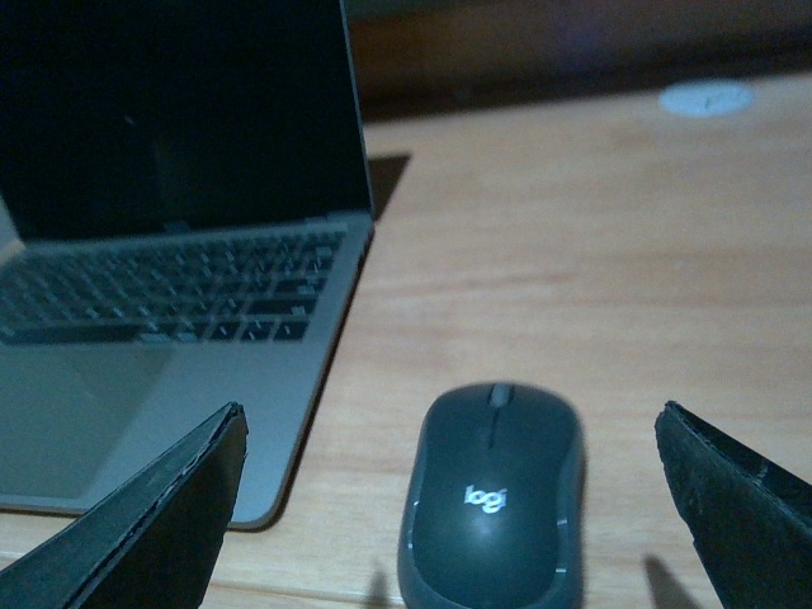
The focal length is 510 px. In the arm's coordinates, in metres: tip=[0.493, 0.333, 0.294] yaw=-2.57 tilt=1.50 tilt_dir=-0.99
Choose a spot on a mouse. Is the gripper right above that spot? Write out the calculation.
Mouse: pixel (491, 497)
Going straight down, the gripper lands at: (482, 588)
Offset right in the image ≈ 0.007 m
Offset up in the image ≈ 0.023 m
Image right, in the arm's axes = (cos(yaw), sin(yaw)) = (cos(-2.57), sin(-2.57)) = (-0.841, -0.541)
Image up, in the arm's axes = (-sin(yaw), cos(yaw)) = (0.541, -0.841)
Move = offset right * image right + offset up * image up = 0.007 * (-0.841, -0.541) + 0.023 * (0.541, -0.841) = (0.007, -0.023) m
Target = tip + move = (0.493, 0.333) + (0.007, -0.023) = (0.500, 0.310) m
Distance to move = sqrt(0.007^2 + (-0.023)^2) = 0.024 m
Lined up (within 0.02 m)? 0.024 >= 0.02, so no
